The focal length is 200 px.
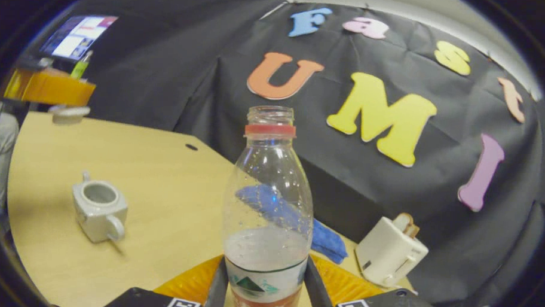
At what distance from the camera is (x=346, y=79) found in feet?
2.347

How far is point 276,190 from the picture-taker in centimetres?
10.4

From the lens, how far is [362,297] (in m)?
0.065

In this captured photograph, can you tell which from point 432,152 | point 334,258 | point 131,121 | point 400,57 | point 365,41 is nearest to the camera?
point 334,258

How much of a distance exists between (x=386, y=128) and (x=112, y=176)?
0.819 m

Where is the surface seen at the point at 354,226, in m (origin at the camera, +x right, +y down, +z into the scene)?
(0.295, 0.289, 0.594)

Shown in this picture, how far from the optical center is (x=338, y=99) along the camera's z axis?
0.711 m

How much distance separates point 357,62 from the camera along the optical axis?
2.330 feet

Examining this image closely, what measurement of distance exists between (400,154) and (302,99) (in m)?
0.465

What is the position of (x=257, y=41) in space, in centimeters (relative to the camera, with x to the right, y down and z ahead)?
(-8.6, -78.8, 99.2)

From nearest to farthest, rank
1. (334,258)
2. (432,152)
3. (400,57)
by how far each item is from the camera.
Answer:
(334,258) → (432,152) → (400,57)

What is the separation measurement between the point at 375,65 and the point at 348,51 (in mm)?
164

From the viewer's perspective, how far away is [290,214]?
0.102m

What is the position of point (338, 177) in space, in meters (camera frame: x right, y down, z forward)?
(0.232, 0.092, 0.639)

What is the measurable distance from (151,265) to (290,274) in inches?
7.84

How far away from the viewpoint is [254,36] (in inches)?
39.92

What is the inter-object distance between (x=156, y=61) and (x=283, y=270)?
46.05 inches

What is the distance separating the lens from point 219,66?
1.038 meters

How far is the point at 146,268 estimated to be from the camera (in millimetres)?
160

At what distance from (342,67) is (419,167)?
565mm

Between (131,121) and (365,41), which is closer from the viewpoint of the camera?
(365,41)

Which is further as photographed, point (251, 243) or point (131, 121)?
point (131, 121)

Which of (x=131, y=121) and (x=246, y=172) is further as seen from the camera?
(x=131, y=121)
